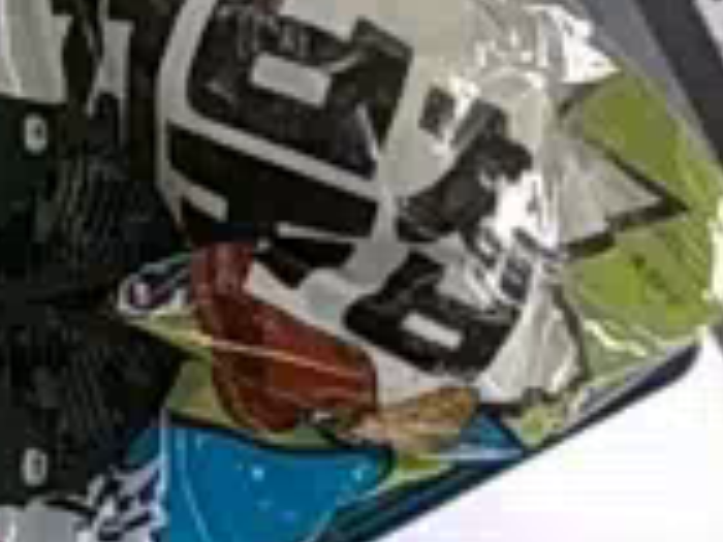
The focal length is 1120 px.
**Quick one: depth of the spot at (679, 436)? Reply in plain English.**
It's roughly 60.2 centimeters from the lens.

**What distance separates the spot at (715, 394) from the camera? Reply in plain English.**
Roughly 61.9 centimeters.

**the camera and the spot at (570, 467) more than 23 centimeters apart? (yes/no)**
yes

